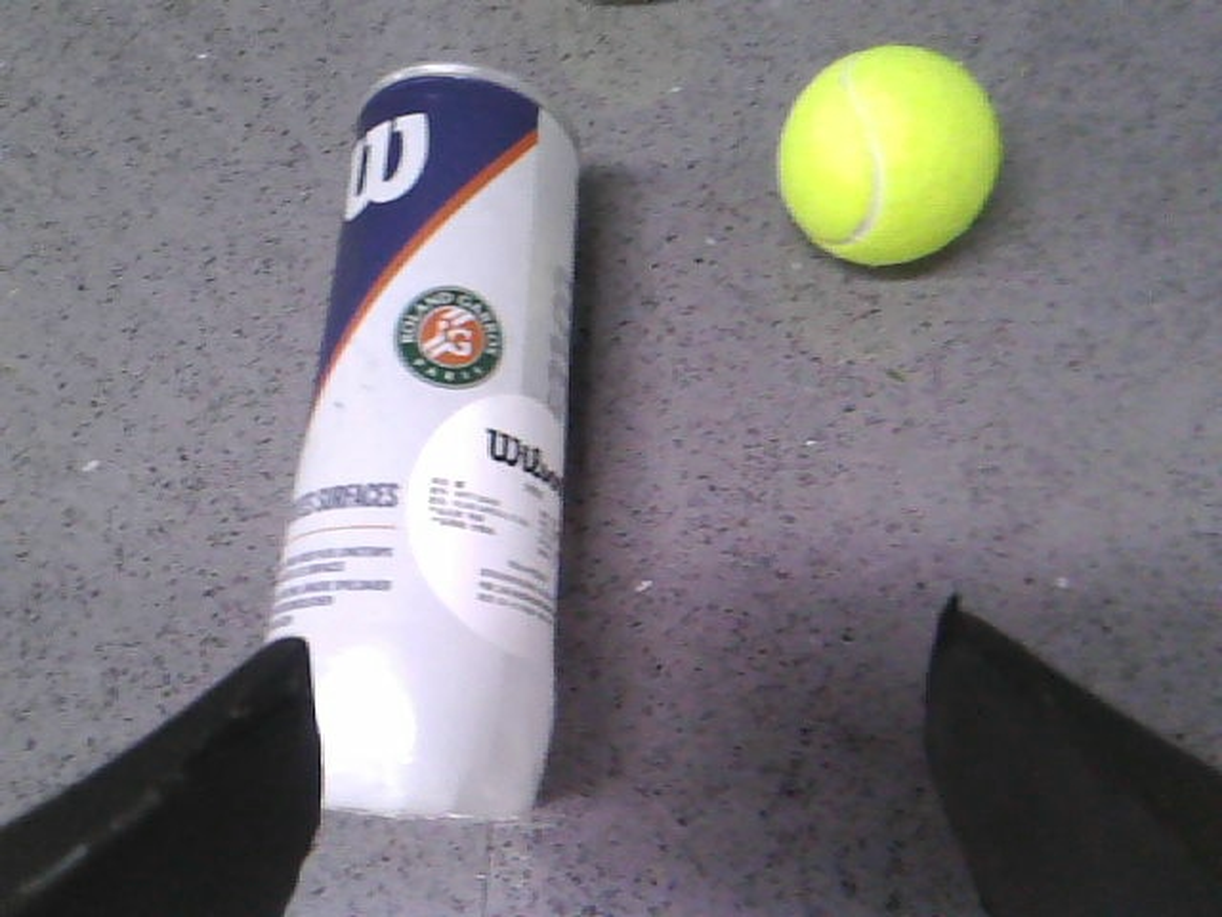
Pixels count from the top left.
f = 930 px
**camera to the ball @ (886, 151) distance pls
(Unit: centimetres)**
26.0

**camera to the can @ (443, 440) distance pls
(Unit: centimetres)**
22.4

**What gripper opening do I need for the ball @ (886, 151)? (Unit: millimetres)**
63

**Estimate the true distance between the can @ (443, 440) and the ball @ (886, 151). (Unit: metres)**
0.145

